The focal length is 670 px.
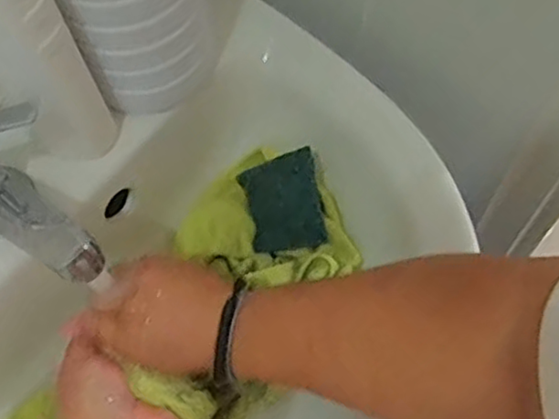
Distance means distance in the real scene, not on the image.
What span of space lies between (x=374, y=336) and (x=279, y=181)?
0.189 meters

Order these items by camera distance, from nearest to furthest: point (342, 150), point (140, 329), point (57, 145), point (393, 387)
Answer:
1. point (393, 387)
2. point (140, 329)
3. point (57, 145)
4. point (342, 150)

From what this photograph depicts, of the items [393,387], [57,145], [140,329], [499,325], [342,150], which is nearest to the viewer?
[499,325]

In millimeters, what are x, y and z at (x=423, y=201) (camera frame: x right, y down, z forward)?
(97, -5, 452)

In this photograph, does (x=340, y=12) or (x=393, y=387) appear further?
(x=340, y=12)

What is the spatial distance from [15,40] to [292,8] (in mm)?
270

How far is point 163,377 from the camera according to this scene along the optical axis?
39.1cm

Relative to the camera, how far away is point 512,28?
450mm

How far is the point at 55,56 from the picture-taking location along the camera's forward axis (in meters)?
0.370

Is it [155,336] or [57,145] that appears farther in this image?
[57,145]

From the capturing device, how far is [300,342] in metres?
0.354

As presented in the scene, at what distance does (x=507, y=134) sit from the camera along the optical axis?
52.5 cm

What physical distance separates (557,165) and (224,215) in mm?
266

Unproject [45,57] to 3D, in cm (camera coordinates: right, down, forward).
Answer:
(-12.6, -8.2, 36.2)

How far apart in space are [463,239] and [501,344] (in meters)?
0.134

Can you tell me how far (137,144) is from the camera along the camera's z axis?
1.553 ft

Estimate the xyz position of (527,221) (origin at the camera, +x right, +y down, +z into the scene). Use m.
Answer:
(0.213, 0.011, 0.578)

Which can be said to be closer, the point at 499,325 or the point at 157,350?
the point at 499,325

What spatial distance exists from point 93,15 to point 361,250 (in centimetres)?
24.0

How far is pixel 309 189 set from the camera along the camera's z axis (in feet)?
1.554

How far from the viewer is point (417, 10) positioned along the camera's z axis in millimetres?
482

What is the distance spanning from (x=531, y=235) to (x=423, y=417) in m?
0.313

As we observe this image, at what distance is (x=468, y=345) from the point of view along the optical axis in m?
0.309
